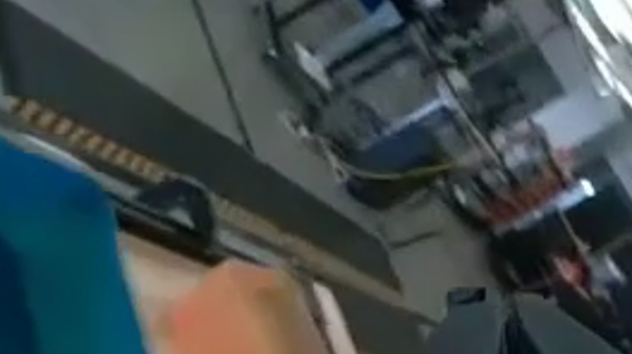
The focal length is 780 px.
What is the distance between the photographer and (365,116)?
4.87 m

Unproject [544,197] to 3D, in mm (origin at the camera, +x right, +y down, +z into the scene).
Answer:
(1632, 143, 5364)

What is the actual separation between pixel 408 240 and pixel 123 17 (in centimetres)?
253.4

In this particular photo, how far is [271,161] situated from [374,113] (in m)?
1.29

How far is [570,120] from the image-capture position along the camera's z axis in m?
5.33

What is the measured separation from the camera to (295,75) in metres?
4.76

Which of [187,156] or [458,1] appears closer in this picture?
[187,156]

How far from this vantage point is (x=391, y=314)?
13.331ft

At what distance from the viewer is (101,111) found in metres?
2.67

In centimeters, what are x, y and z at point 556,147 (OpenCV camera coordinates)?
(171.0, -21.5, 533.4)

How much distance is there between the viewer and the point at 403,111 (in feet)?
16.32

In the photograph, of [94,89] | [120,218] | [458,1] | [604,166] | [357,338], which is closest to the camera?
[120,218]

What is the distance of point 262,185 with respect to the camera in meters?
3.51

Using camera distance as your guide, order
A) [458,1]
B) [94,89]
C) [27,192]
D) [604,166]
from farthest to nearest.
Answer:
[604,166] > [458,1] > [94,89] > [27,192]

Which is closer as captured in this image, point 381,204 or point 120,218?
point 120,218

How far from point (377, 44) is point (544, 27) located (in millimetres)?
1331

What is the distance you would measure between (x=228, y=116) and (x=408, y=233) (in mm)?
1940

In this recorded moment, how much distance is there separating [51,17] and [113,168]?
1.943 feet

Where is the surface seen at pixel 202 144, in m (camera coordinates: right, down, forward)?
(-0.442, -0.129, 3.228)

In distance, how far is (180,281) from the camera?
2.275 feet

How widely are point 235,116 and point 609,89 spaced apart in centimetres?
294.3

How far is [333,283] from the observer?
359.7 centimetres

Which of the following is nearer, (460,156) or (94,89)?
(94,89)
